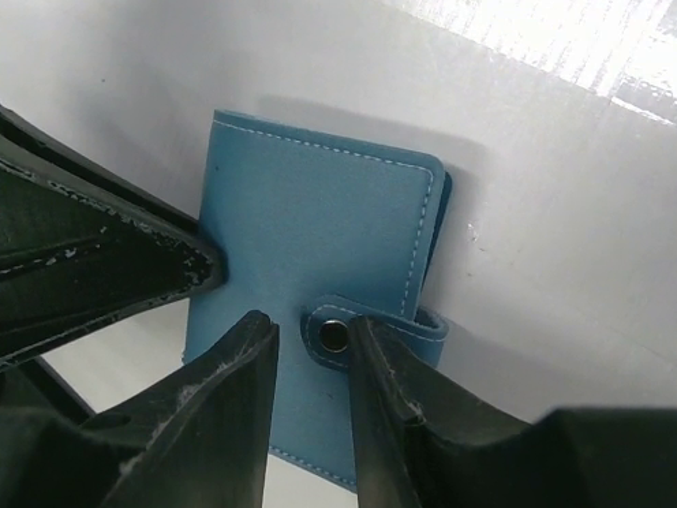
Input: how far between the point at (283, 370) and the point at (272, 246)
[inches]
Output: Around 1.5 in
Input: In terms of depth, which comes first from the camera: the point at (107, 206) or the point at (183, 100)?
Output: The point at (107, 206)
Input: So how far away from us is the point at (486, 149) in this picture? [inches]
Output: Around 5.7 in
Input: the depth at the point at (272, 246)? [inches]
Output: Around 6.2 in
